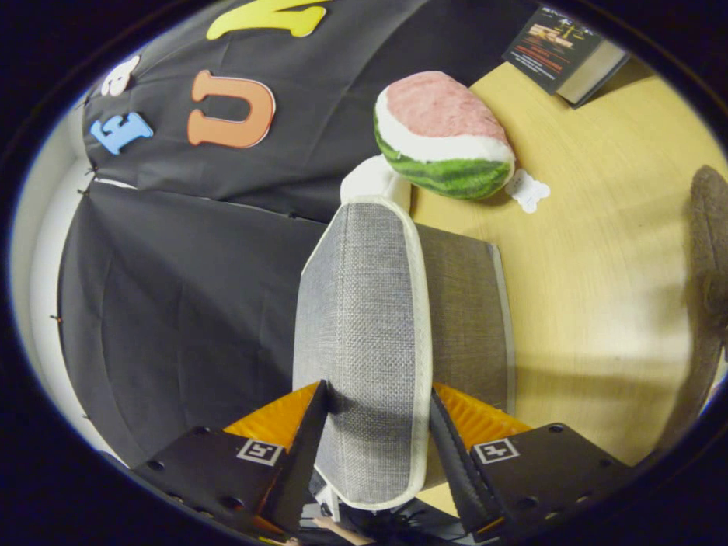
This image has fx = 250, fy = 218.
The spot at pixel (390, 109) is at a depth of 25 centimetres.
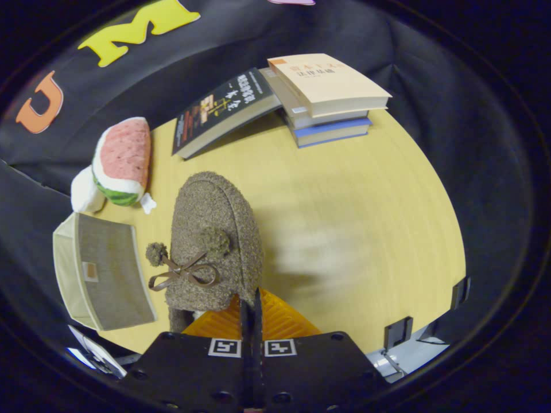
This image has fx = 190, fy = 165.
The spot at pixel (108, 218) is at a depth of 39 centimetres.
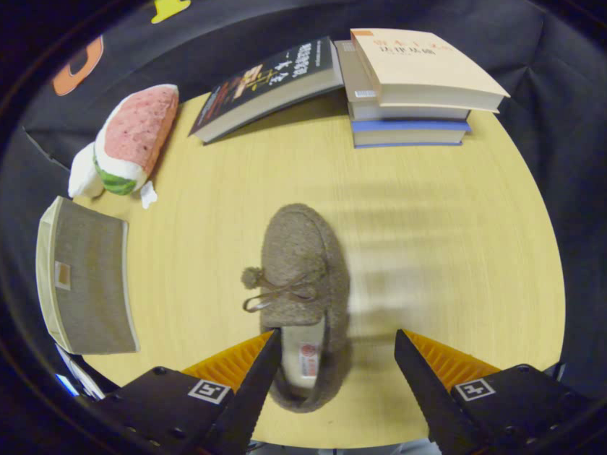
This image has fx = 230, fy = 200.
The spot at pixel (471, 113) is at a depth of 29 centimetres.
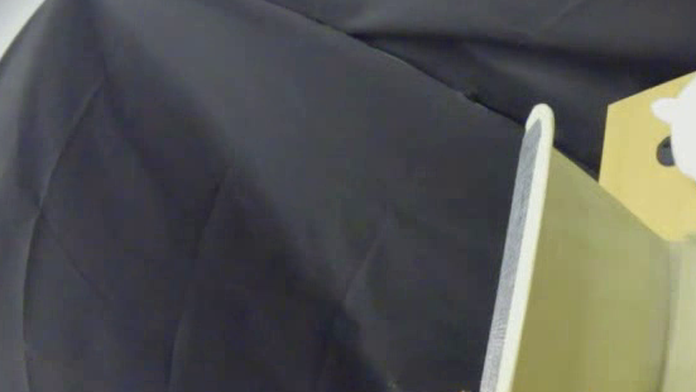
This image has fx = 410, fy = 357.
The spot at pixel (392, 46) is at a depth of 86 centimetres.
